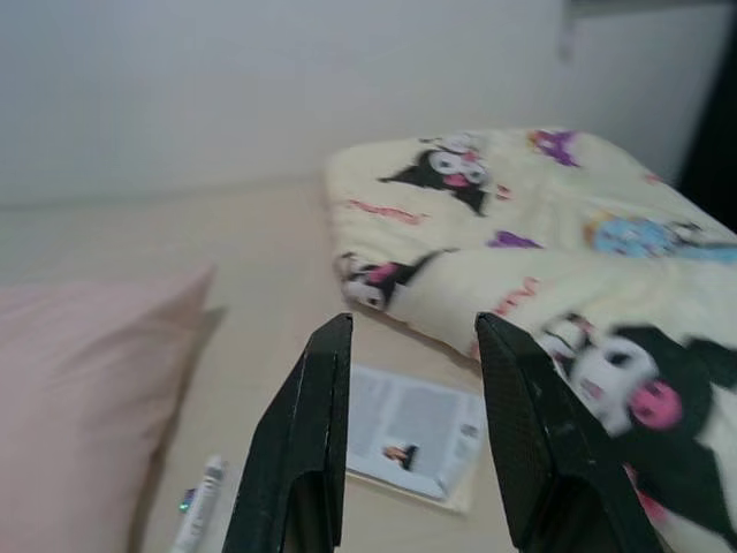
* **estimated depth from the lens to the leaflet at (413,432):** 531 millimetres
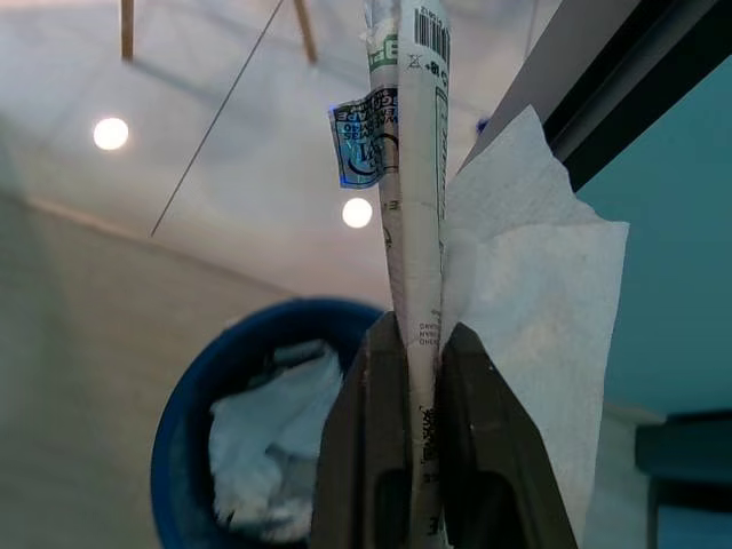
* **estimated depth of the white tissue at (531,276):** 129 millimetres
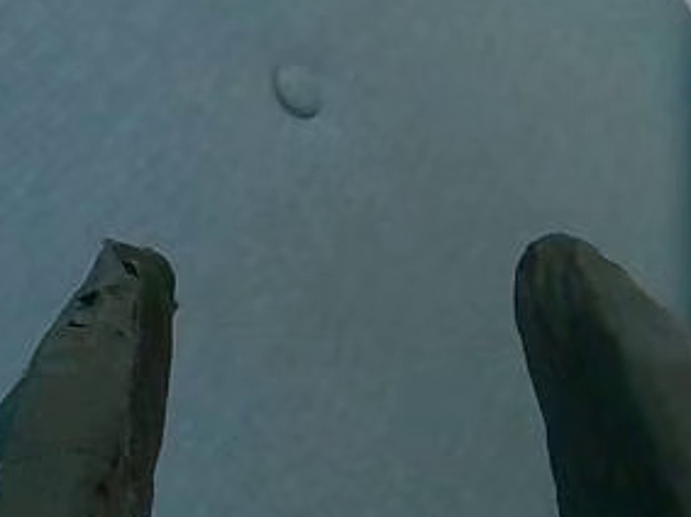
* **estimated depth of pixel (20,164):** 287 millimetres
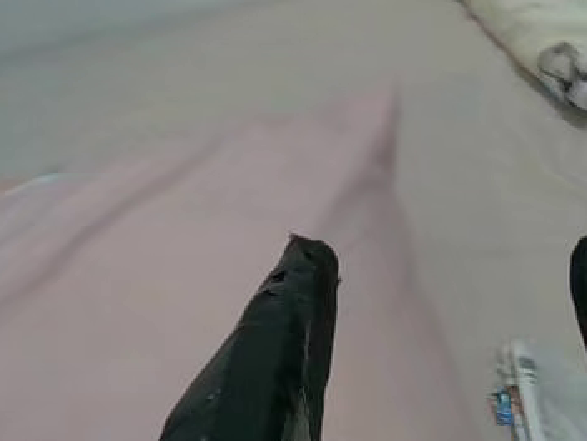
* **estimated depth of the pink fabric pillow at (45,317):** 418 millimetres
